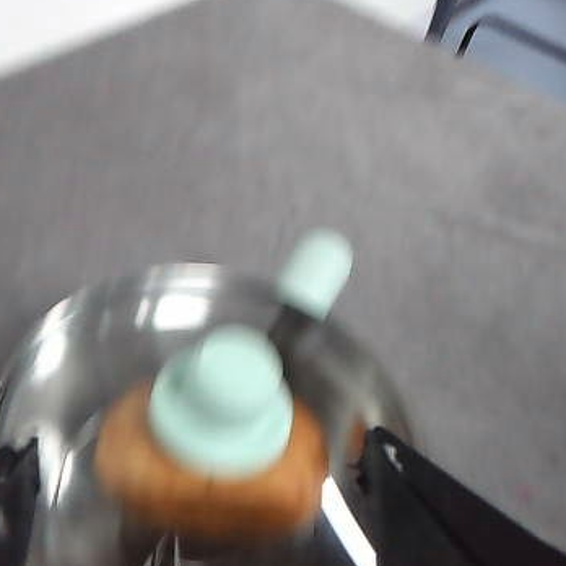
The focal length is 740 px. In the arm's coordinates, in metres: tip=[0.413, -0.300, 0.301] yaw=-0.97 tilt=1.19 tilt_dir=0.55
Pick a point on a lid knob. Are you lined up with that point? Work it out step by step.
Lid knob: at (222, 399)
Going straight down, the gripper lands: below the image
Offset right in the image ~ 0.013 m
Offset up in the image ~ 0.074 m
Image right, in the arm's axes = (cos(yaw), sin(yaw)) = (cos(-0.97), sin(-0.97)) = (0.565, -0.825)
Image up, in the arm's axes = (-sin(yaw), cos(yaw)) = (0.825, 0.565)
Move = offset right * image right + offset up * image up = 0.013 * (0.565, -0.825) + 0.074 * (0.825, 0.565) = (0.068, 0.031) m
Target = tip + move = (0.413, -0.300) + (0.068, 0.031) = (0.481, -0.269) m
Length of the move = sqrt(0.068**2 + 0.031**2) = 0.075 m
Lined up (within 0.02 m)? 0.075 >= 0.02, so no
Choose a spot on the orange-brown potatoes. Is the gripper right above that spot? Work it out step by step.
Orange-brown potatoes: at (205, 483)
Going straight down, the gripper lands: below the image
Offset right in the image ~ 0.013 m
Offset up in the image ~ 0.069 m
Image right, in the arm's axes = (cos(yaw), sin(yaw)) = (cos(-0.97), sin(-0.97)) = (0.565, -0.825)
Image up, in the arm's axes = (-sin(yaw), cos(yaw)) = (0.825, 0.565)
Move = offset right * image right + offset up * image up = 0.013 * (0.565, -0.825) + 0.069 * (0.825, 0.565) = (0.064, 0.028) m
Target = tip + move = (0.413, -0.300) + (0.064, 0.028) = (0.477, -0.272) m
Length of the move = sqrt(0.064**2 + 0.028**2) = 0.070 m
Lined up (within 0.02 m)? 0.070 >= 0.02, so no
